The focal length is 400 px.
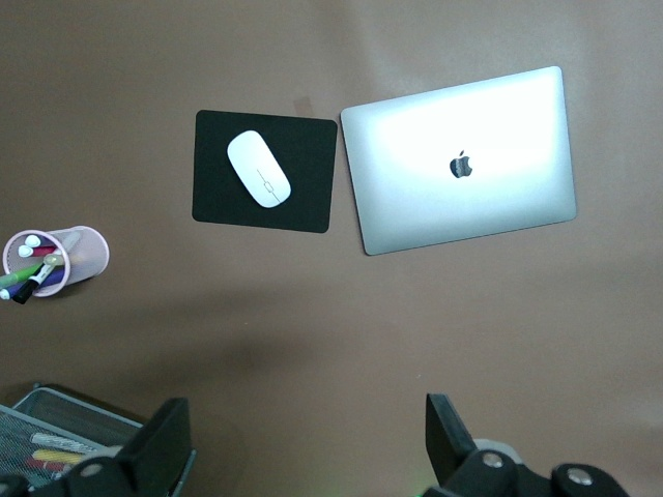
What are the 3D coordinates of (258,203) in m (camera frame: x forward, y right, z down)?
(0.586, -0.111, -0.072)

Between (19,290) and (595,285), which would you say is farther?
(595,285)

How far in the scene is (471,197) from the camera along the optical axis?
56.8 centimetres

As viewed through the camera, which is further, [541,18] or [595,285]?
[595,285]

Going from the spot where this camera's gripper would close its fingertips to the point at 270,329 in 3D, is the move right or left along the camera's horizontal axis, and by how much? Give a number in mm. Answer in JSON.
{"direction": "left", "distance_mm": 89}

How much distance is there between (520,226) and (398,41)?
0.310 metres

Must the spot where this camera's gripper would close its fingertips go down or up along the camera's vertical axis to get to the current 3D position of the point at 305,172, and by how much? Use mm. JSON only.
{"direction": "up", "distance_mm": 179}

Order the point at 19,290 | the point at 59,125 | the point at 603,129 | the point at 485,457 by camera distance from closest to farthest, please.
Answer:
the point at 485,457, the point at 19,290, the point at 603,129, the point at 59,125

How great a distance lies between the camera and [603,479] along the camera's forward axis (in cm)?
9.3

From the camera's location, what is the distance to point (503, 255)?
23.03 inches

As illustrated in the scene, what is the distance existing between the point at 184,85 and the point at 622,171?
632mm

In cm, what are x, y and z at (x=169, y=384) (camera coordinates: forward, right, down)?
(65.1, -27.0, 21.5)

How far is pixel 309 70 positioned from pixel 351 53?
6.4cm

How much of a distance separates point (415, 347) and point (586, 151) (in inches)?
14.59

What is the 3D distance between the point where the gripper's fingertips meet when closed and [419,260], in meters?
0.453

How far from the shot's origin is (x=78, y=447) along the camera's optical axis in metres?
0.624

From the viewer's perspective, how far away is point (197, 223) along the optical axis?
60.7 centimetres

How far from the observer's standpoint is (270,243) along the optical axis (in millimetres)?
605

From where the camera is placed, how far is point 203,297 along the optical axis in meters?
0.625

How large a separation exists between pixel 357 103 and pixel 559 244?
355mm

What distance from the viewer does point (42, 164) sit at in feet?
1.992

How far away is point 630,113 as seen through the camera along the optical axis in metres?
0.544

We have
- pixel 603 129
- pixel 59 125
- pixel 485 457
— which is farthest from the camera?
pixel 59 125

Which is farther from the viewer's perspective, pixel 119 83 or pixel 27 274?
pixel 119 83

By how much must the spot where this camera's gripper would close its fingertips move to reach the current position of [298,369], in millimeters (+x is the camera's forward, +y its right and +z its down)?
(469, -46, 121)

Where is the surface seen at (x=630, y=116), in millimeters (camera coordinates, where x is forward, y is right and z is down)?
(545, 405, -187)

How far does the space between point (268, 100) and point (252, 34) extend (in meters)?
0.092
